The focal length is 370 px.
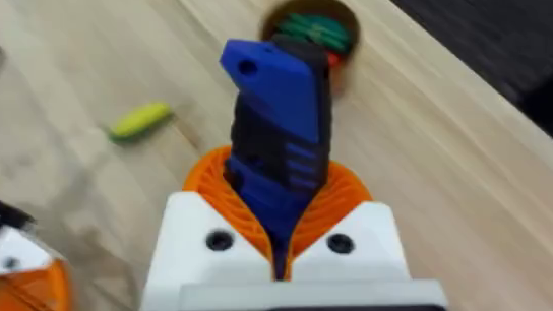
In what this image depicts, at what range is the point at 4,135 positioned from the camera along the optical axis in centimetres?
54.5

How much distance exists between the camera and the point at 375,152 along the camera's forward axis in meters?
0.541

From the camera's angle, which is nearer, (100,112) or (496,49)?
(100,112)

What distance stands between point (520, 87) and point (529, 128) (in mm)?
1129

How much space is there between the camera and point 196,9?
61.5 centimetres

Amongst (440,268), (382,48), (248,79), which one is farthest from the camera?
(382,48)

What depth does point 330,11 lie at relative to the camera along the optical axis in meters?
0.530

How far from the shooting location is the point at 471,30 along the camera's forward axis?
1567 millimetres

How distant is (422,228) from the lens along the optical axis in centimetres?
51.2

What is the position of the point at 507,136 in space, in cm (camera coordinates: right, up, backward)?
(33.7, 2.8, -54.9)

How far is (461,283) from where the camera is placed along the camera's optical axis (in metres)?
0.494

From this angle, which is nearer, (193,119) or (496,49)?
(193,119)

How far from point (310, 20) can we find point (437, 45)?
215 mm

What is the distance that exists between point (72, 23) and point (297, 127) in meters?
0.613

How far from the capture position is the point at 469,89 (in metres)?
0.571

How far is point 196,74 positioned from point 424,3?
1.399 meters

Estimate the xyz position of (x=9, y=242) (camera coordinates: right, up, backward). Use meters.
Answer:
(-0.235, -0.077, -0.324)

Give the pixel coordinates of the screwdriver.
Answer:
(279, 131)
